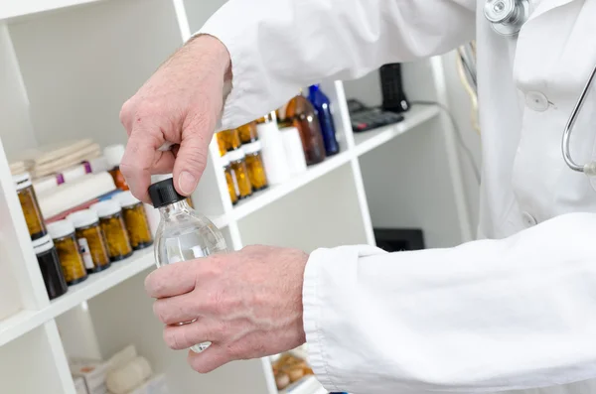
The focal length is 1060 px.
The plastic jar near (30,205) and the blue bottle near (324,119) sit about 0.6 metres from each other.
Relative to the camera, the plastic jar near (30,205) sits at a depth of 1.4 metres.
